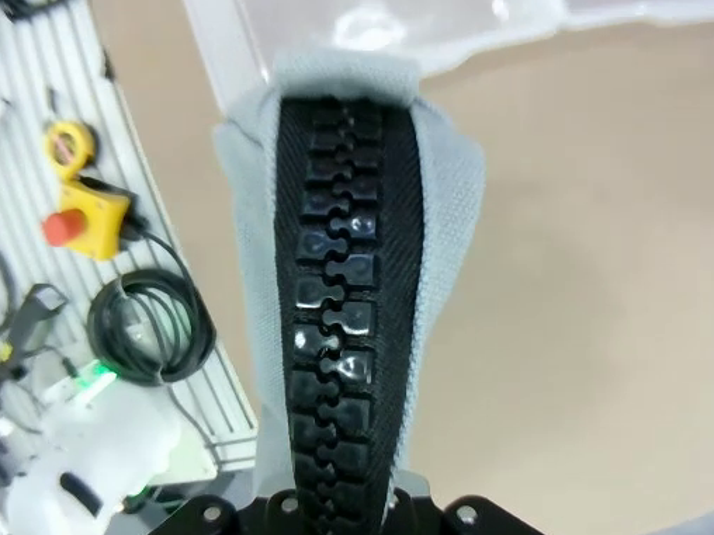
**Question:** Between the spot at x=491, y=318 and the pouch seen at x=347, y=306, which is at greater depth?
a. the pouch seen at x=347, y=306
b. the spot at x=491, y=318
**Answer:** b

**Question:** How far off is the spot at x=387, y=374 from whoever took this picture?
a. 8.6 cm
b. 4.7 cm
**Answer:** a

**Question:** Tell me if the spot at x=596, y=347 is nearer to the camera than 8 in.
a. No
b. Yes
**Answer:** a

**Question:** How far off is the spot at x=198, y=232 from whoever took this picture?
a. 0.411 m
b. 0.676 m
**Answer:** a

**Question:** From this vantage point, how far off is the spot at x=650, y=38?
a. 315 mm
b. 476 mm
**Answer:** a

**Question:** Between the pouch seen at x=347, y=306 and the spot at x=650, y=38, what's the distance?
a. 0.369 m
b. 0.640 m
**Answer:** a

